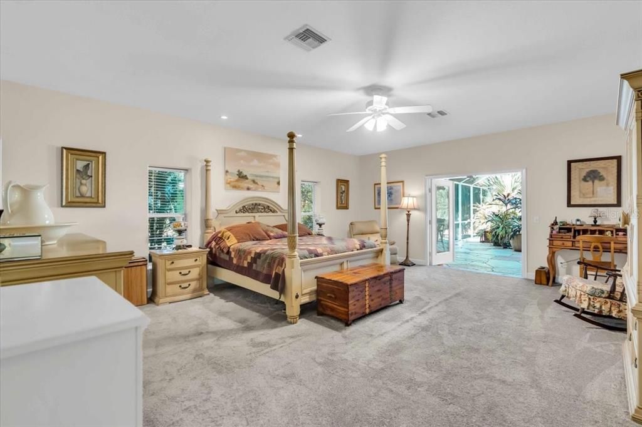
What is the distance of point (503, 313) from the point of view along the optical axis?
3410 millimetres

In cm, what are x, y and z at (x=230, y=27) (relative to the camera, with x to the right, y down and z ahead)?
(-69, -141, 228)

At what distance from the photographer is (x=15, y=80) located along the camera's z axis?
3184 mm

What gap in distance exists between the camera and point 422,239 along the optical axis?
6.45m

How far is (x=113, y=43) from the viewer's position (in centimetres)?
247

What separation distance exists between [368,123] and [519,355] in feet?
9.23

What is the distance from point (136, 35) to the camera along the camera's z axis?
7.78ft

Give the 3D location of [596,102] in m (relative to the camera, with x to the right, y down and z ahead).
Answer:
(3.55, -1.43, 3.88)

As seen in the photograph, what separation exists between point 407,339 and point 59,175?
4.20m

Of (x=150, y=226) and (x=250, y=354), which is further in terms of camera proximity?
(x=150, y=226)

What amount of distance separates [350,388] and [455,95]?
332cm

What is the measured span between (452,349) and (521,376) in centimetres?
52

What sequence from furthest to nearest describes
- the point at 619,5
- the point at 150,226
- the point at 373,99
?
the point at 150,226 → the point at 373,99 → the point at 619,5

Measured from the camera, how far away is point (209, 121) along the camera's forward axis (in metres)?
4.64

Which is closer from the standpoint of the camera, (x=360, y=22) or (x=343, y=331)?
(x=360, y=22)

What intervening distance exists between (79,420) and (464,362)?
98.0 inches

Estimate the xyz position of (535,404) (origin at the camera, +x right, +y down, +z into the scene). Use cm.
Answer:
(132, 117, 185)

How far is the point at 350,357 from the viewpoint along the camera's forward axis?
7.93 feet

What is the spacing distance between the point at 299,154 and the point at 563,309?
4787 mm

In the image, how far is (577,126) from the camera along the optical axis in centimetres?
458

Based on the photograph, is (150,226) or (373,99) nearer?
(373,99)

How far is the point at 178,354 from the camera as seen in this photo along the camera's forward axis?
2.49 m

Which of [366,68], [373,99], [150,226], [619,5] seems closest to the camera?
[619,5]
